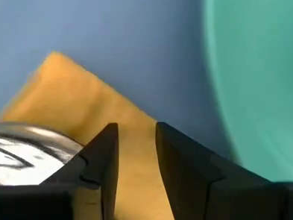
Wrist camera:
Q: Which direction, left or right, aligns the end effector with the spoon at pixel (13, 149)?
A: left
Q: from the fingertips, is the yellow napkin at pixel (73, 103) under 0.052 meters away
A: yes
